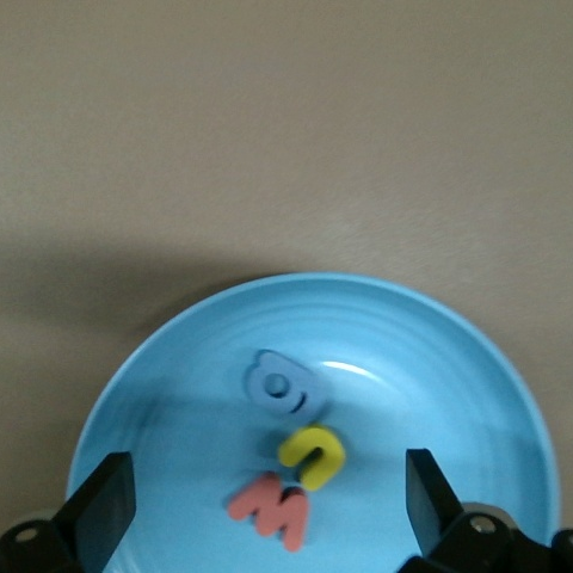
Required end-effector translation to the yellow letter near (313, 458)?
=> The fingertips need to go 16 mm to the right, 18 mm down and 33 mm forward.
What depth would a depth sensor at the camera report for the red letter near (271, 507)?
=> The red letter near (271, 507) sits about 194 mm away.
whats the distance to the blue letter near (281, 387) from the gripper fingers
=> 38 mm from the fingertips.
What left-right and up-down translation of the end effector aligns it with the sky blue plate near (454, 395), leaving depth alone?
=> Slide 76 mm to the right and 10 mm up.
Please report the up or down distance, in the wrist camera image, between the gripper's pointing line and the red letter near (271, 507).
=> Target offset 36 mm down.
